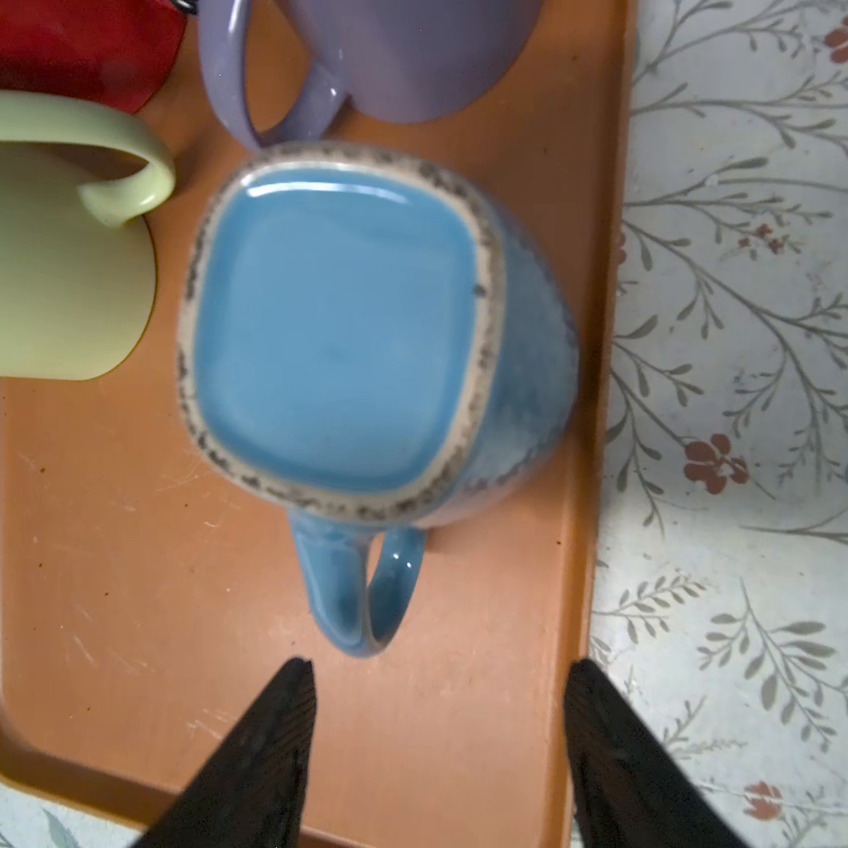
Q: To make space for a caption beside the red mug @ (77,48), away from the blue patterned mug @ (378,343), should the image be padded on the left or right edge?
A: left
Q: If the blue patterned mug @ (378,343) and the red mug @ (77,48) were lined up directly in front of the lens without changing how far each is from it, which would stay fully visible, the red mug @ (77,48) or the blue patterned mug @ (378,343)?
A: the blue patterned mug
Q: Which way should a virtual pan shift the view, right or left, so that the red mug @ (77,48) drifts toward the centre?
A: left
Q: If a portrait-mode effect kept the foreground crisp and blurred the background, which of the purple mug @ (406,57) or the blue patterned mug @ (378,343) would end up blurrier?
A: the purple mug
